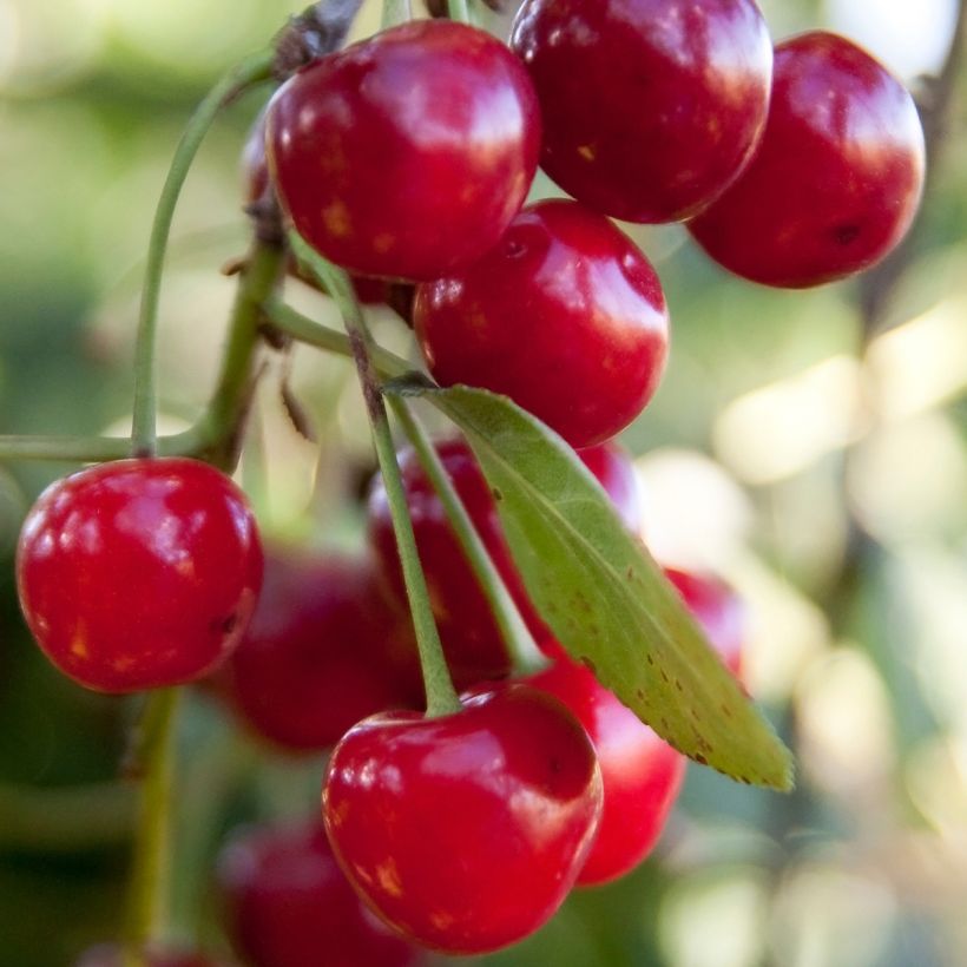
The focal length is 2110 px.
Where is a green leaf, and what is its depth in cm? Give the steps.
Position in the image: (610, 590)
Edges: (398, 381), (776, 788)
Span in pixels = sqrt((776 - 398)**2 + (788 - 381)**2) = 555 px
Actual span ~ 4.0 cm
Depth = focal length * actual span / span in pixels = 2110 * 4.0 / 555 = 15.2 cm
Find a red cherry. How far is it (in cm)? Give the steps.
Position in the image: (465, 817)
Edges: (340, 857), (599, 773)
Span in pixels = sqrt((599 - 340)**2 + (857 - 773)**2) = 272 px
Actual span ~ 2.0 cm
Depth = focal length * actual span / span in pixels = 2110 * 2.0 / 272 = 15.5 cm
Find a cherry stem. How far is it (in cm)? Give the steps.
Position in the image: (392, 481)
Edges: (293, 230), (448, 711)
Span in pixels = sqrt((448 - 293)**2 + (711 - 230)**2) = 505 px
Actual span ~ 3.8 cm
Depth = focal length * actual span / span in pixels = 2110 * 3.8 / 505 = 15.9 cm
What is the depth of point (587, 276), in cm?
16.0
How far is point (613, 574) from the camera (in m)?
0.151
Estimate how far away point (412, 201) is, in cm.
14.6
